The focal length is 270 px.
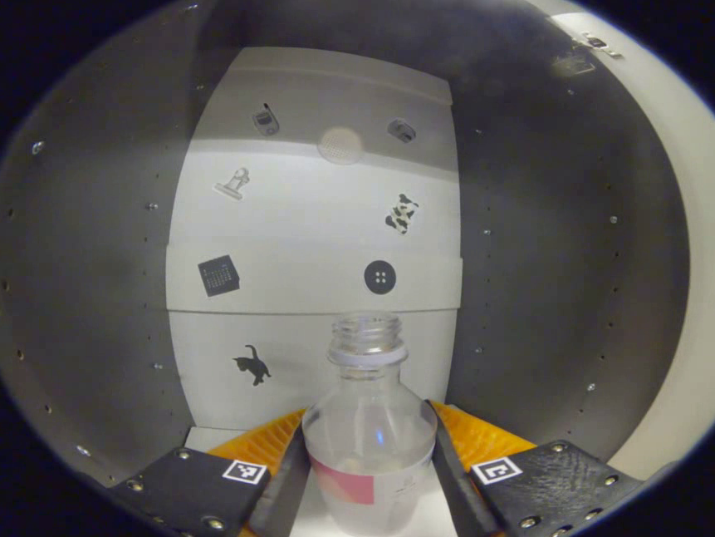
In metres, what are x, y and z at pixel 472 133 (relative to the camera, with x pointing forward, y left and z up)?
(0.088, -0.046, 0.063)

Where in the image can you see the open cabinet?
(313, 228)

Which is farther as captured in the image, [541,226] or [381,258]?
[381,258]

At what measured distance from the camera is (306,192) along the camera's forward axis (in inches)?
3.23

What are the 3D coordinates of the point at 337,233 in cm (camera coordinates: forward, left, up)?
(8.5, 0.7, 1.3)

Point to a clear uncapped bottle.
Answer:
(369,460)

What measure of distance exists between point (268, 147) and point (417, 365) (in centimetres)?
10.6

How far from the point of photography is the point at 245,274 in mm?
76

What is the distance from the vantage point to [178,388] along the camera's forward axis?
0.064 m

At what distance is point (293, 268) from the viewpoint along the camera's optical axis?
0.081 metres

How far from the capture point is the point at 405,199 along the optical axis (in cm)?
9.3

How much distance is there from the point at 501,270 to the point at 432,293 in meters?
0.028

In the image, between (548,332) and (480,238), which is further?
(480,238)

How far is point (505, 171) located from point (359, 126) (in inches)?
2.20

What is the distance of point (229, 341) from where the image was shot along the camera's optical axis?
0.075 meters

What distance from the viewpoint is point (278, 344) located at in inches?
3.17

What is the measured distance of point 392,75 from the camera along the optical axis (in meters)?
0.090
